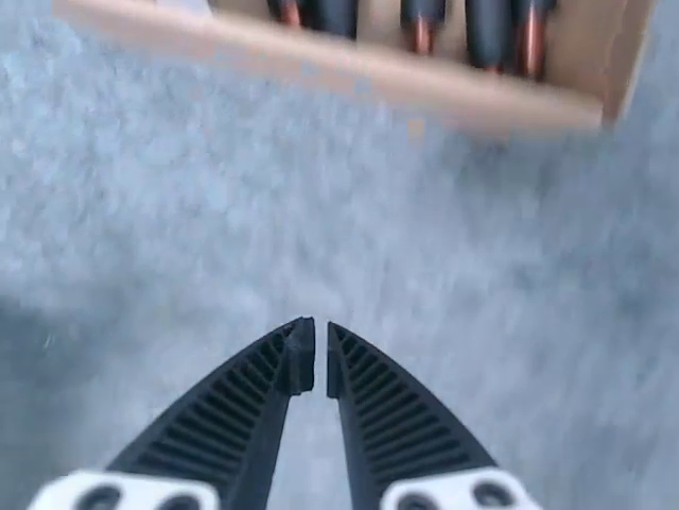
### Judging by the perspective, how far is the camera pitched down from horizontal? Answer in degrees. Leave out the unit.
81

